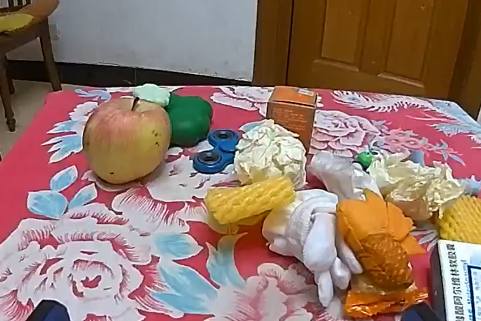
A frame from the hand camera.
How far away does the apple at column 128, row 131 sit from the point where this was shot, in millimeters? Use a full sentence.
In camera coordinates, the apple at column 128, row 131 has a depth of 293 millimeters.
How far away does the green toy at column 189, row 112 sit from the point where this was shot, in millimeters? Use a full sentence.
In camera coordinates, the green toy at column 189, row 112 has a depth of 389 millimeters.
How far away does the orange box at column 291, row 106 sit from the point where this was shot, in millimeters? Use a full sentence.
In camera coordinates, the orange box at column 291, row 106 has a depth of 353 millimeters.
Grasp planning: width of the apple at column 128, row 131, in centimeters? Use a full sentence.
The physical width of the apple at column 128, row 131 comes out to 6.9 centimeters.
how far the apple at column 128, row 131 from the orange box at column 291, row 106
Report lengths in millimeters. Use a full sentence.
In the real scene, the apple at column 128, row 131 and the orange box at column 291, row 106 are separated by 147 millimeters, point to point.
